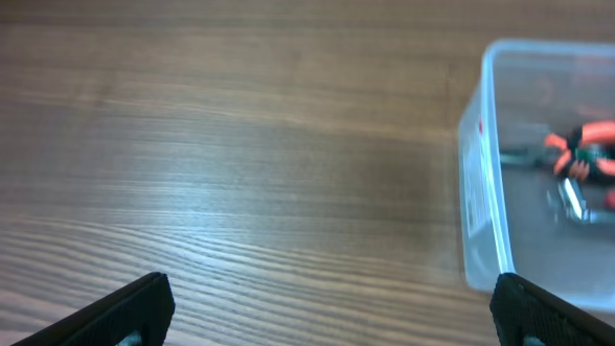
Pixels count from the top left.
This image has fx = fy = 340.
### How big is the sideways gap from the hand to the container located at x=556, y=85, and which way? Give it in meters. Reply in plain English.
The left/right gap between the gripper fingers and the container located at x=556, y=85 measures 0.186 m to the right.

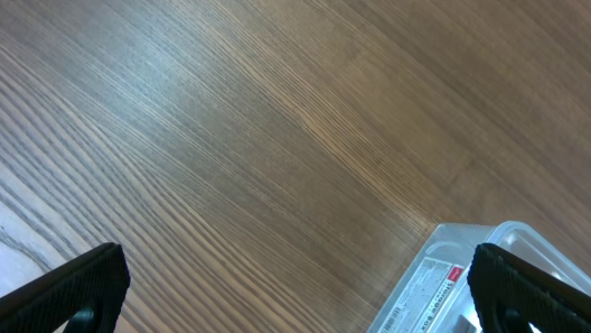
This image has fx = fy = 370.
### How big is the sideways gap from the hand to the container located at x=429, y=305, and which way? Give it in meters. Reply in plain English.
The left/right gap between the gripper fingers and the container located at x=429, y=305 measures 0.096 m to the right.

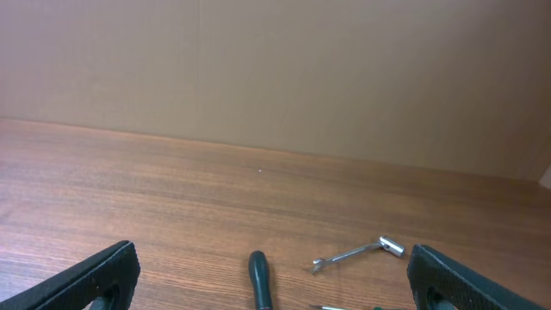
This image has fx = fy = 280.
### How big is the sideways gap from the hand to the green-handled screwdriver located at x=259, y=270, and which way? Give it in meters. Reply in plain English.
The left/right gap between the gripper fingers and the green-handled screwdriver located at x=259, y=270 measures 0.015 m to the left.

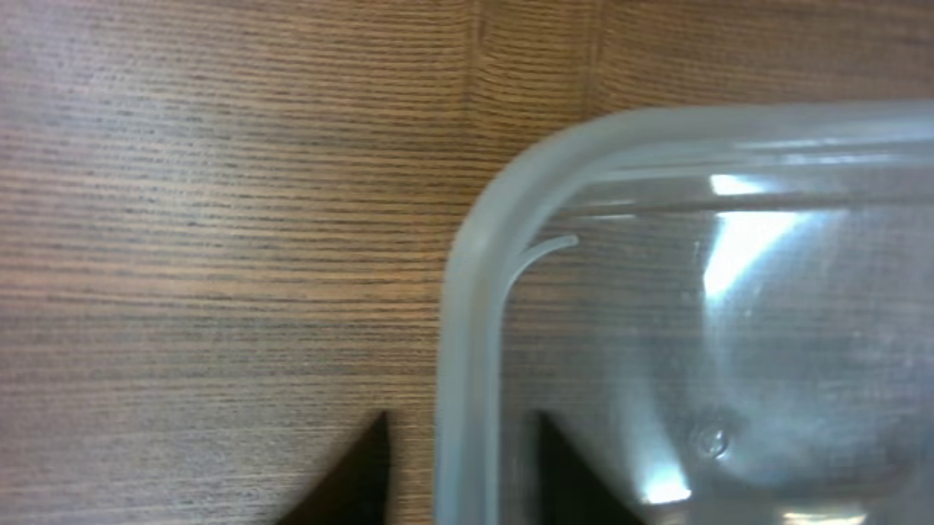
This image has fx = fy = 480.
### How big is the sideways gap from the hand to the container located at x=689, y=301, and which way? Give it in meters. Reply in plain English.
The left/right gap between the gripper fingers and the container located at x=689, y=301 measures 0.073 m to the right.

